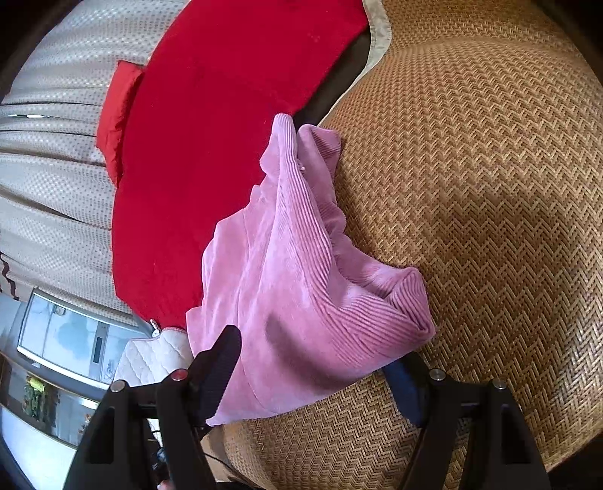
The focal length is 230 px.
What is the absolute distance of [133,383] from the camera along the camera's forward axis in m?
0.70
